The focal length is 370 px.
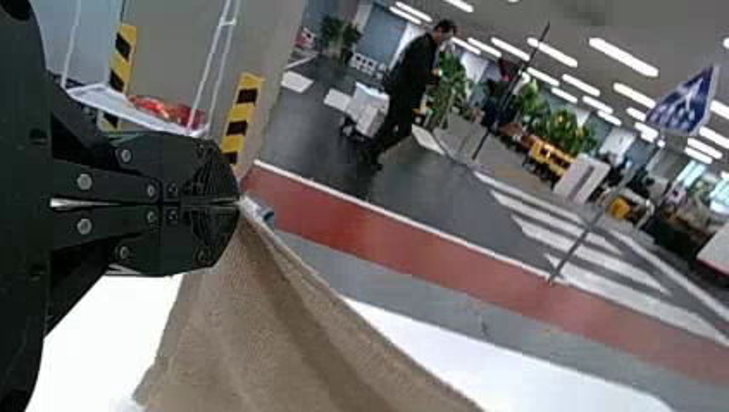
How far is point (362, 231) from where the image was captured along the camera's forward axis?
2739 mm

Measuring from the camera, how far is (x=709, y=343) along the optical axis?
3.743 m

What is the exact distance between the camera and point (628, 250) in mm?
5943

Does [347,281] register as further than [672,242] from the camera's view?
No

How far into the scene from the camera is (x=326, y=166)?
12.070 feet

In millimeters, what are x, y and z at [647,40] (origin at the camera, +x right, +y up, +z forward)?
(3651, 2140, 4768)

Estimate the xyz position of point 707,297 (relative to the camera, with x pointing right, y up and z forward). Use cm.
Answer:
(495.1, -132.1, 535.9)

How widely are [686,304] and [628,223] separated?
10.717ft

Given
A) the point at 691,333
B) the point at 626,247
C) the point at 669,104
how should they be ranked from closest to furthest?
the point at 669,104 < the point at 691,333 < the point at 626,247

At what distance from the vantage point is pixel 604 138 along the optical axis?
7.466 meters

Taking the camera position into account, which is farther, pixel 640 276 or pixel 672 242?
pixel 672 242

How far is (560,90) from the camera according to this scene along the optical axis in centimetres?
736.5

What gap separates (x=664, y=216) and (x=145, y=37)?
343.69 inches

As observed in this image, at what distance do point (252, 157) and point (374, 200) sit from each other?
116.8 centimetres

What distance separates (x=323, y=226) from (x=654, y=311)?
3731mm

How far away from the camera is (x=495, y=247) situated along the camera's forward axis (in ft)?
11.916

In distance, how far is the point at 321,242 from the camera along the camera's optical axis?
7.747 feet

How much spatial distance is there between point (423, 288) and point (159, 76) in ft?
6.314

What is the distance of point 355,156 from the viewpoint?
4.431 meters

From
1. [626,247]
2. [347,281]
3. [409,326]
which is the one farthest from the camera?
[626,247]

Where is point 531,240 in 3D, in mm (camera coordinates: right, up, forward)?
(1952, -404, 4355)

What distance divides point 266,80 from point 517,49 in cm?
639.2

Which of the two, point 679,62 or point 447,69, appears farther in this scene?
point 447,69
